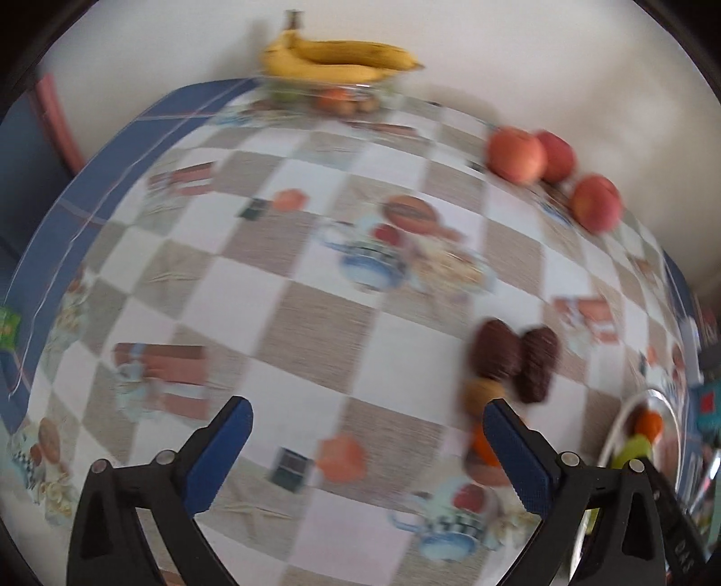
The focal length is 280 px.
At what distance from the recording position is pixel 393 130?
276 millimetres

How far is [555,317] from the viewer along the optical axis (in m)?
0.20

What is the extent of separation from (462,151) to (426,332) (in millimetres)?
245

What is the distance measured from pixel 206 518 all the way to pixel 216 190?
26.8 cm

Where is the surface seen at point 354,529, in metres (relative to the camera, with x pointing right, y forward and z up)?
(-0.006, 0.130, -0.127)

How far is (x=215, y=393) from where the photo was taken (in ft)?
0.50

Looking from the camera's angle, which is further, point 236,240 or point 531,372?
point 236,240

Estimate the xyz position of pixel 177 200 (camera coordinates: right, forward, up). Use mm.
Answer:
(-184, 208, 115)

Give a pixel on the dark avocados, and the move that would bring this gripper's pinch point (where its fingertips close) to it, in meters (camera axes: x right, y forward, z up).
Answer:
(514, 355), offset (0.094, 0.023, 0.011)

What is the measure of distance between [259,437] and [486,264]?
21.0 centimetres

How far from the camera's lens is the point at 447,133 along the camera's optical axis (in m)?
0.29

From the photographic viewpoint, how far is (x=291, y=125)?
0.27m

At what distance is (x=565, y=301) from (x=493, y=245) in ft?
0.28

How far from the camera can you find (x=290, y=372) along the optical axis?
0.540ft

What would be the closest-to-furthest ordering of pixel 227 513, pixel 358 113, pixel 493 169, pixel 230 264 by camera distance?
pixel 227 513 → pixel 230 264 → pixel 493 169 → pixel 358 113

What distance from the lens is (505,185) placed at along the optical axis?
256mm

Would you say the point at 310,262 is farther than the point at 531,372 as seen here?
Yes

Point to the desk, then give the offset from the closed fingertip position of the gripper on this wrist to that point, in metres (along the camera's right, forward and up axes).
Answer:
(315, 307), offset (-0.033, 0.053, 0.041)

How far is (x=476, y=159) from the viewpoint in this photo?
27.5 centimetres
